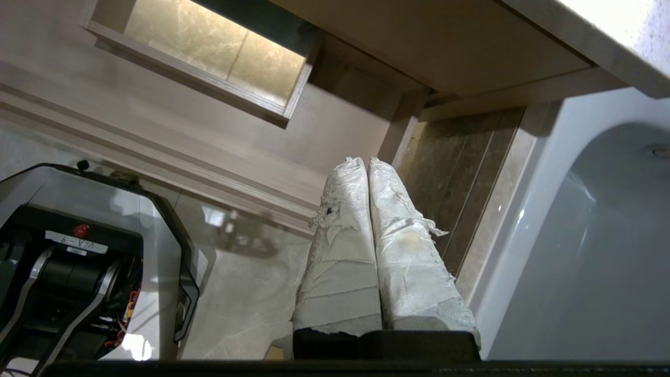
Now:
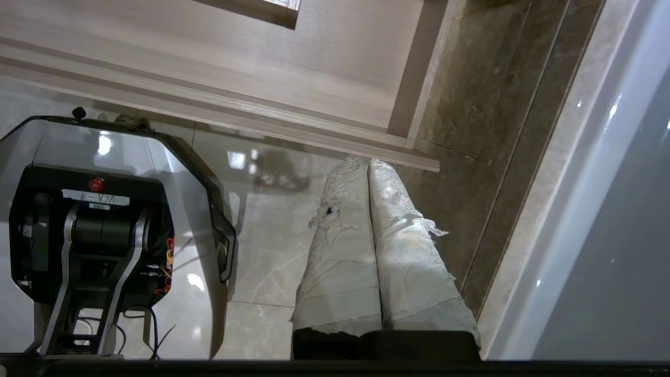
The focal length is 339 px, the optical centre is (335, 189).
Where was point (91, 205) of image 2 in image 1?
[69, 249]
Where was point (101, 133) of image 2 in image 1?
[99, 185]
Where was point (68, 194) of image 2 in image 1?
[50, 236]
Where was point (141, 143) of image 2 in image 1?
[133, 199]
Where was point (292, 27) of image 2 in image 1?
[283, 127]
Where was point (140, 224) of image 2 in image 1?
[109, 273]
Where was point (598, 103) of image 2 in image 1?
[505, 224]
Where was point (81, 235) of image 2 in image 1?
[48, 275]
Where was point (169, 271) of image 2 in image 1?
[125, 324]
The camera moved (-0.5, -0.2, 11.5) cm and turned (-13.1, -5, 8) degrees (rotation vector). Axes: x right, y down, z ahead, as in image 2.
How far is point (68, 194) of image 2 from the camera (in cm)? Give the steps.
In image 1: (50, 236)
Lens distortion: small
Corrected for the turn = (50, 236) rotated by (13.1, 5, -8) degrees = (105, 192)
Parallax in x = 105 - 68 = 37 px
Pixels from centre = 105 - 335 = -230 px
Depth = (focal length * move right - pixels from centre * move ahead) / parallax = (339 * (-0.5) - (-230) * 11.5) / 37 = (-169.5 - (-2645)) / 37 = 2475.5 / 37 = 66.9 cm
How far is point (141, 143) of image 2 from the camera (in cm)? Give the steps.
In image 1: (133, 199)
Lens distortion: small
Corrected for the turn = (133, 199) rotated by (13.1, 5, -8) degrees = (167, 147)
Parallax in x = 167 - 141 = 26 px
Pixels from centre = 167 - 335 = -168 px
Depth = (focal length * move right - pixels from centre * move ahead) / parallax = (339 * (-0.5) - (-168) * 11.5) / 26 = (-169.5 - (-1932)) / 26 = 1762.5 / 26 = 67.8 cm
